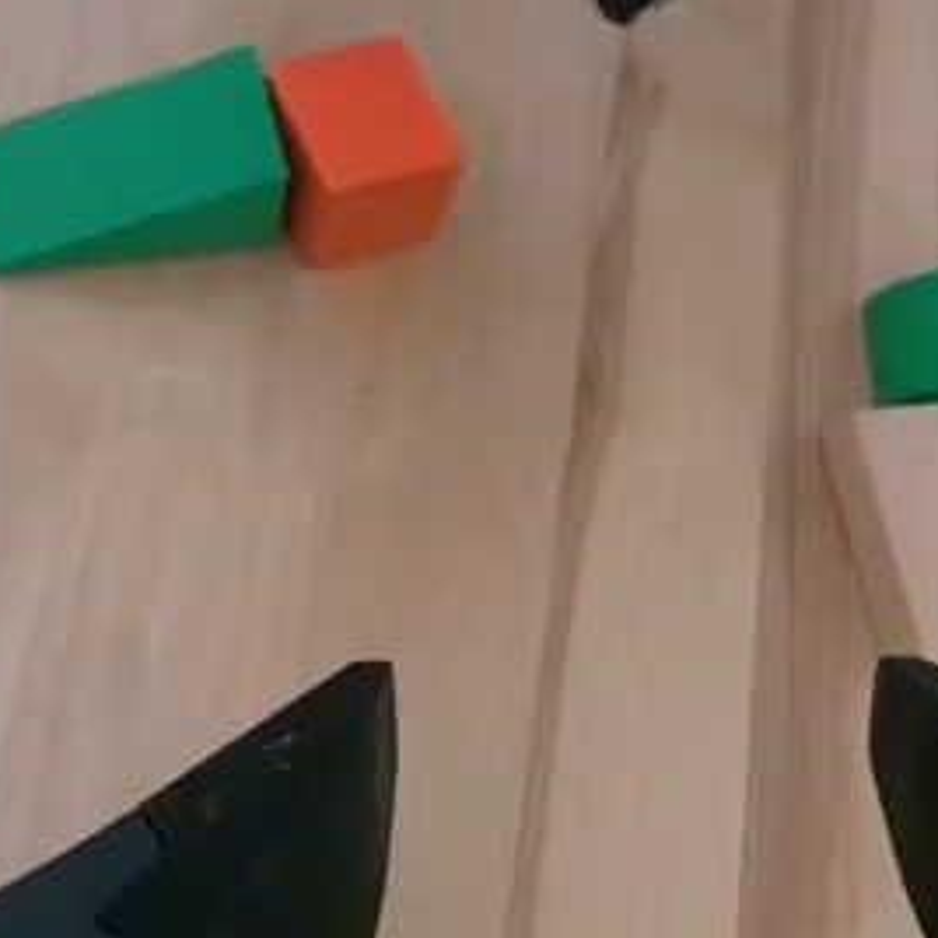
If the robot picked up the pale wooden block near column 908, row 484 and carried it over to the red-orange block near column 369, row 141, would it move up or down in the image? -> up
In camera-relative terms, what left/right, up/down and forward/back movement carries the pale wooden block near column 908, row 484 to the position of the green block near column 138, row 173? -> 6.3 inches left; 2.3 inches up; 1.5 inches back
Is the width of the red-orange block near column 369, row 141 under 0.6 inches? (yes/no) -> no
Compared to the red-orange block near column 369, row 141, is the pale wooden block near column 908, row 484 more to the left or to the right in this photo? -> right
